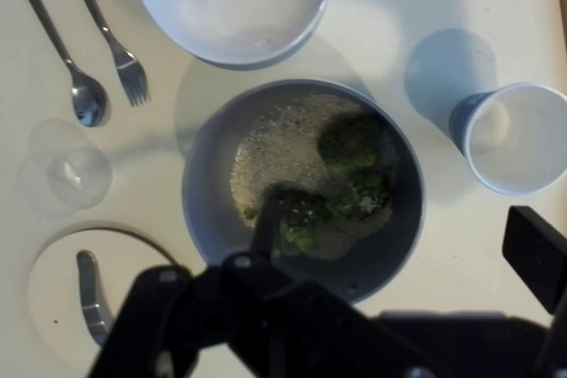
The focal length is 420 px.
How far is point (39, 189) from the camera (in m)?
0.48
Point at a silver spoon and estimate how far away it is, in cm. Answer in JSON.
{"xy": [89, 92], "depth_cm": 44.2}
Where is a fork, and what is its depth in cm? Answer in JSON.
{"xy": [131, 73], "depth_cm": 44.1}
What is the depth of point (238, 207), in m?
0.44
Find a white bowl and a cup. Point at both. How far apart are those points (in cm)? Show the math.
White bowl: at (238, 15), depth: about 40.8 cm
Cup: at (513, 123), depth: about 43.3 cm
Gap in the image plane: about 29.9 cm
Depth gap = 43.3 - 40.8 = 2.5 cm
Distance = sqrt(gap in the image plane^2 + depth gap^2) = sqrt(29.9^2 + 2.5^2) = 30.0 cm
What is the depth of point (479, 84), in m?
0.42
